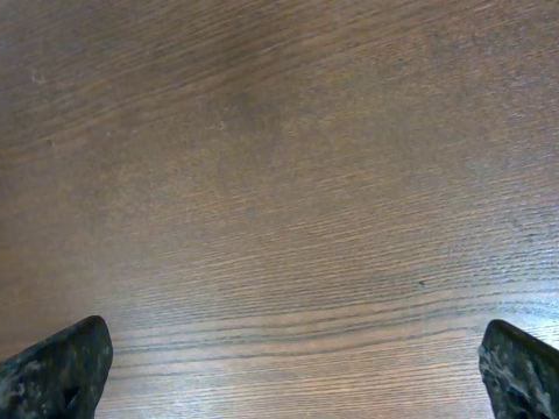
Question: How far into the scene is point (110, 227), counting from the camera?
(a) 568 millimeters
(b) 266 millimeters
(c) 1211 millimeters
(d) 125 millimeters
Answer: (b)

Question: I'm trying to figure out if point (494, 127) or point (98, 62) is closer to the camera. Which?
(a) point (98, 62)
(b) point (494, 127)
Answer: (b)

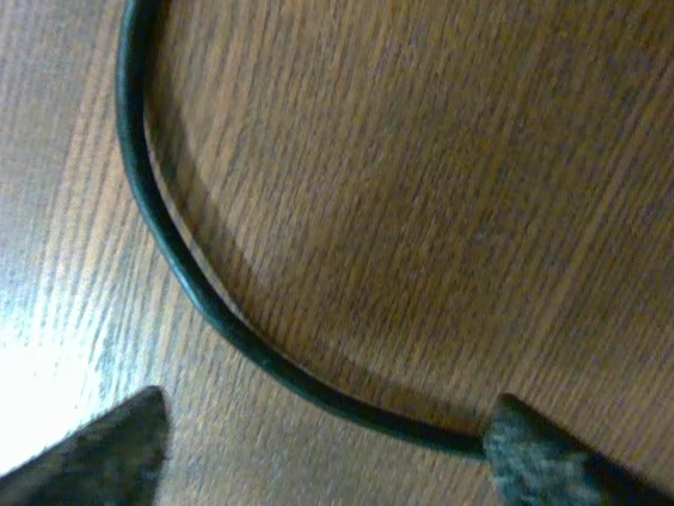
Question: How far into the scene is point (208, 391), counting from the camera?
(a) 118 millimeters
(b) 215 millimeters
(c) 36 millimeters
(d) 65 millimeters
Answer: (a)

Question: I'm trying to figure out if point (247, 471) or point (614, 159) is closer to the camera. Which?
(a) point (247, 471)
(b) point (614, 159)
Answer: (b)

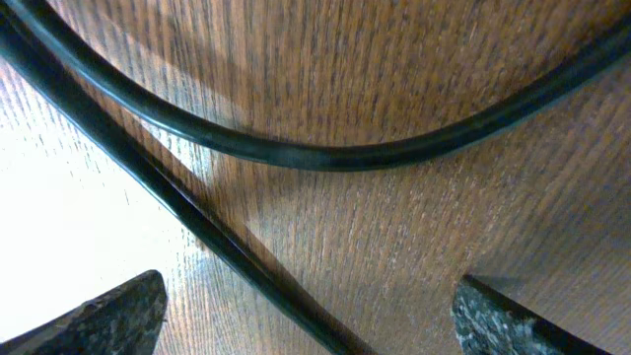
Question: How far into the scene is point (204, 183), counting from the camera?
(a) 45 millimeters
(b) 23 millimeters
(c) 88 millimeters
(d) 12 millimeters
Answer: (c)

